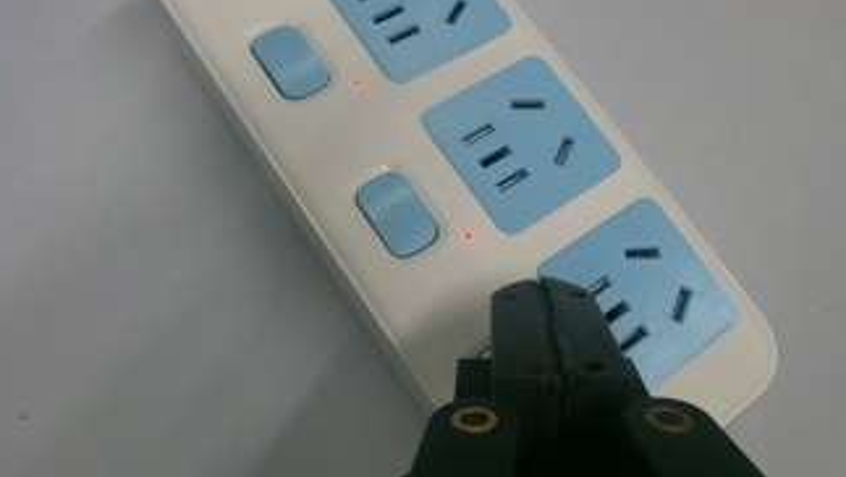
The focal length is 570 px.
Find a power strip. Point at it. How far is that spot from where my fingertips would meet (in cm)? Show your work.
Where the fingertips would meet: pixel (533, 329), depth ≈ 11.4 cm
Power strip: pixel (454, 161), depth ≈ 12.4 cm
Forward = object depth - fingertip depth = 12.4 - 11.4 = 1.0 cm
Right of the fingertips ≈ -1.6 cm
Down from the fingertips ≈ -3.6 cm
Straight-line distance = sqrt(forward^2 + right^2 + down^2) = sqrt(1.0^2 + (-1.6)^2 + (-3.6)^2) = 4.1 cm
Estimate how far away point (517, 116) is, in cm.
12.9
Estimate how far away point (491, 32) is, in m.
0.133
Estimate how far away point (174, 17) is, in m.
0.126
